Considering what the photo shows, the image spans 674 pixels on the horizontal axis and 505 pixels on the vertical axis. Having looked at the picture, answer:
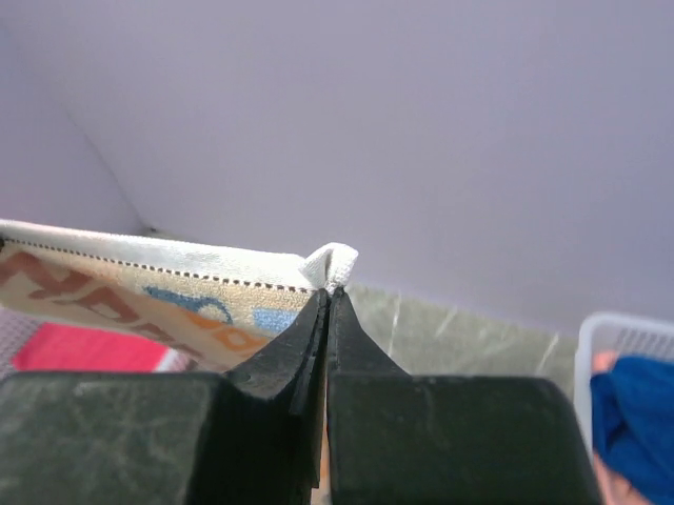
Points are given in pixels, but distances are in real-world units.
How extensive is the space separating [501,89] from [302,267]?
0.329m

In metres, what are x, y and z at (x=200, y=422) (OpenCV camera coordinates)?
(-0.011, 0.013, 0.032)

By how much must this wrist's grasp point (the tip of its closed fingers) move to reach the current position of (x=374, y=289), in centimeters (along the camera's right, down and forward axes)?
(5.5, 4.9, 55.7)

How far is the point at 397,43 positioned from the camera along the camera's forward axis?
39.7cm

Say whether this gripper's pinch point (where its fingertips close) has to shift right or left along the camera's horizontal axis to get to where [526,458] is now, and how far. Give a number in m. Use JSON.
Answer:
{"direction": "right", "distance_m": 0.018}

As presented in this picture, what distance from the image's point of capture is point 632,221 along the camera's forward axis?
1.442ft

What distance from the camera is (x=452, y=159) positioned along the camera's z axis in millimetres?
469

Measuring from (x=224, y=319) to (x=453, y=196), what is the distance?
38.3cm

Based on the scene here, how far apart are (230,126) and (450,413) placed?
0.592 metres

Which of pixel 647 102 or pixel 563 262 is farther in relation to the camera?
pixel 563 262

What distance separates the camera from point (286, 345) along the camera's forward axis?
94 mm

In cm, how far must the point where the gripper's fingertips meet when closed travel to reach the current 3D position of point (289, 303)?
2.4

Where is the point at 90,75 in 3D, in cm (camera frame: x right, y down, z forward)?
(-37.6, -25.8, 60.3)

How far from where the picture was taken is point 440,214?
53.7 cm

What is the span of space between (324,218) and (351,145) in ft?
0.498

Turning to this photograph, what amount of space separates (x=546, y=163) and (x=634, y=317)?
0.269 m

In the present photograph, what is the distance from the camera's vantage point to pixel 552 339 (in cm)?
60.8

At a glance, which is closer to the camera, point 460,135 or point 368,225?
point 460,135

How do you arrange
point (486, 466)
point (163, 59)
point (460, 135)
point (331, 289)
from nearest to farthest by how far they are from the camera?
point (486, 466), point (331, 289), point (460, 135), point (163, 59)

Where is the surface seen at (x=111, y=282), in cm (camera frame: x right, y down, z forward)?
(-11.8, 1.6, 20.7)

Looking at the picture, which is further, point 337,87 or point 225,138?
point 225,138

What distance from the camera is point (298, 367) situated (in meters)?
0.081

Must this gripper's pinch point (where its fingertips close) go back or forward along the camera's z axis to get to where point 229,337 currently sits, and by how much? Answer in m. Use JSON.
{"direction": "forward", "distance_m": 0.047}

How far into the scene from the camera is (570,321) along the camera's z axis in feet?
1.938

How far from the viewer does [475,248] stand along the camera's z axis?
558mm

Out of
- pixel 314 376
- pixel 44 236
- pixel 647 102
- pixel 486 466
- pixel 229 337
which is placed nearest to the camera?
pixel 486 466

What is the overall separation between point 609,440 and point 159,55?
2.291 feet
